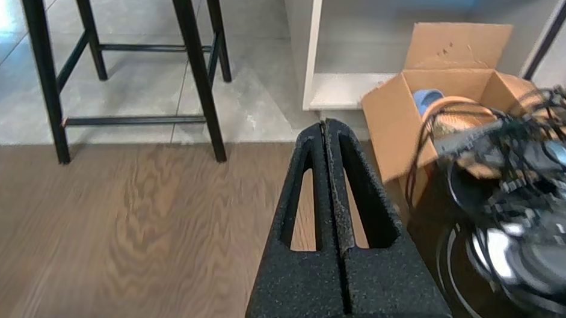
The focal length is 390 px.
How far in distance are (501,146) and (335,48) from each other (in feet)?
2.344

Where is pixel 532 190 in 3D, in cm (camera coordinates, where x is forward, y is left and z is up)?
(57.8, -37.8, -4.8)

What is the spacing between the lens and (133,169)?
101.7 cm

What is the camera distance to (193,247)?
0.864 meters

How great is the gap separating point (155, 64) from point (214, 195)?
64.1 cm

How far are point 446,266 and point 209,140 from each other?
0.712 meters

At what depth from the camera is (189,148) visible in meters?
1.078

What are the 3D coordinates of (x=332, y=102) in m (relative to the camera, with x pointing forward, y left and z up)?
(1.046, -0.135, 0.153)

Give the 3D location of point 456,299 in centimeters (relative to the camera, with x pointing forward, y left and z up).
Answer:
(59.8, -26.8, -21.7)

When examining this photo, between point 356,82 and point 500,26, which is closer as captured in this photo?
point 500,26

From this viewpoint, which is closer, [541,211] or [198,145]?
[541,211]

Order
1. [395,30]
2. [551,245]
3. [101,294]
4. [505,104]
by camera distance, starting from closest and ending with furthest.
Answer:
1. [551,245]
2. [101,294]
3. [505,104]
4. [395,30]

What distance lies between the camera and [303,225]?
91.8cm

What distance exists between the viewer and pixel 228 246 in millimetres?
870

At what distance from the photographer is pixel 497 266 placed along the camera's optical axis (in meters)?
0.547

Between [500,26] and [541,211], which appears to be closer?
[541,211]

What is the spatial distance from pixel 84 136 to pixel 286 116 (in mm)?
577

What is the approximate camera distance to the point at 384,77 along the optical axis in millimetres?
1144

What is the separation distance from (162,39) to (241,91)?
45.4 cm

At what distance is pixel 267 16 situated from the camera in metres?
1.661

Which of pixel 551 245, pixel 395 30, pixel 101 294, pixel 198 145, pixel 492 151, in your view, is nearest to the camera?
pixel 551 245

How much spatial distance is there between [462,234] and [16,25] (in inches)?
68.07

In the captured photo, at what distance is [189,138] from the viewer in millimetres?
1106
